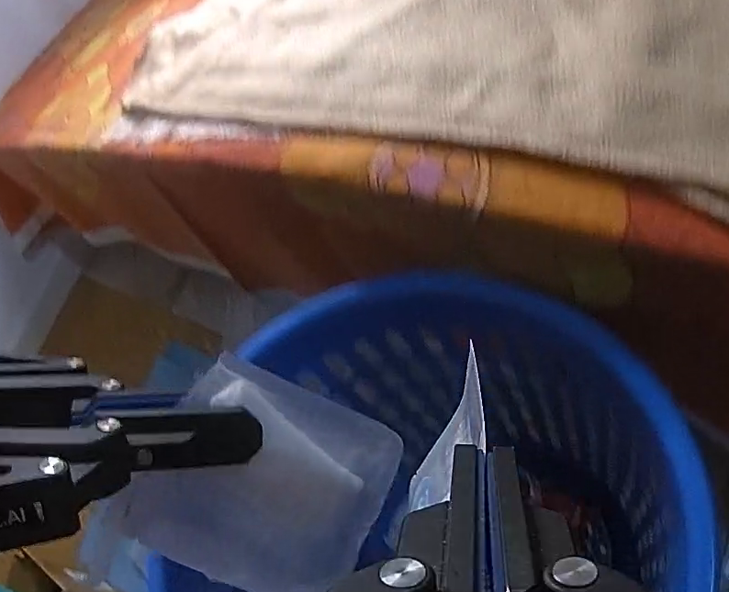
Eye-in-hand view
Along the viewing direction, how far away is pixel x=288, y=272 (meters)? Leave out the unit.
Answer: 0.386
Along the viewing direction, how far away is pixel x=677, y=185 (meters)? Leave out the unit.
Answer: 0.170
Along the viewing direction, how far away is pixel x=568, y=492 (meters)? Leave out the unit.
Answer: 0.380
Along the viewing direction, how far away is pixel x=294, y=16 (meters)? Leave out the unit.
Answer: 0.323
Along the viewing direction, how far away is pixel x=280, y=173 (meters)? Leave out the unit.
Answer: 0.265
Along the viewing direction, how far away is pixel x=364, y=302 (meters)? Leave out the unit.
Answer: 0.268
